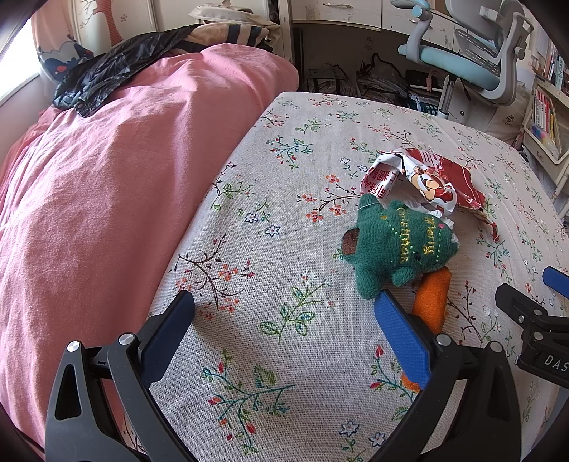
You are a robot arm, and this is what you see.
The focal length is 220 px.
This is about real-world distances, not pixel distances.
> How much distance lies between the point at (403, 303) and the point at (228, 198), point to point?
About 135 mm.
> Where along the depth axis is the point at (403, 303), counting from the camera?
About 107 mm.
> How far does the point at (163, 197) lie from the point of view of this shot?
About 150 mm.
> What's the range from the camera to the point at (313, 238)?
About 137 mm.
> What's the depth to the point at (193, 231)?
About 142 mm.
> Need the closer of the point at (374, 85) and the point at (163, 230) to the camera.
The point at (163, 230).
